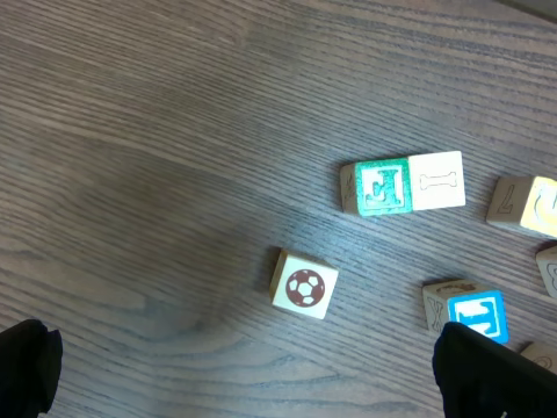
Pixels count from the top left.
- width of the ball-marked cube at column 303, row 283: 3.3 cm
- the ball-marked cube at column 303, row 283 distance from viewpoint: 21.1 cm
